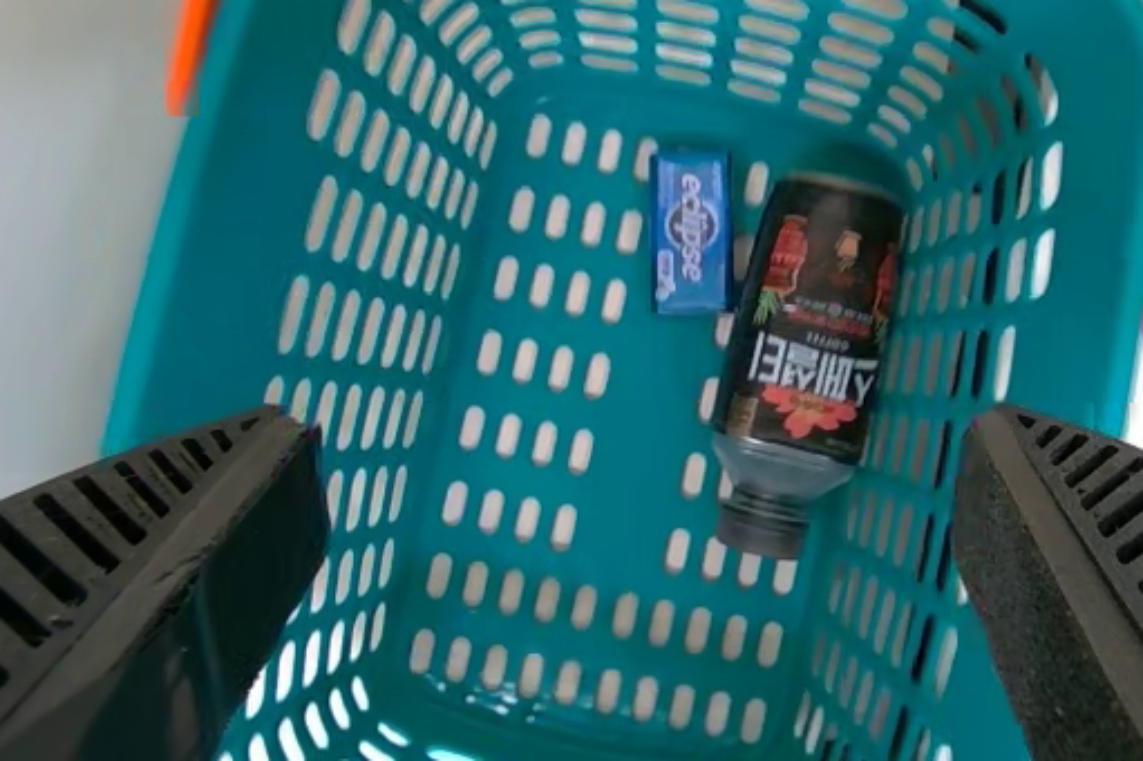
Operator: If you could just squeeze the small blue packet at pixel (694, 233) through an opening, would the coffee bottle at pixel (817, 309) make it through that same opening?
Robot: no
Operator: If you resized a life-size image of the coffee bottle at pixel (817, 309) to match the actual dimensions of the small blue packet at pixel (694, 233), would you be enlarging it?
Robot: no
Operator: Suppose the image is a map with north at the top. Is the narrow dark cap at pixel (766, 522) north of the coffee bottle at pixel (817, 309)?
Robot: no
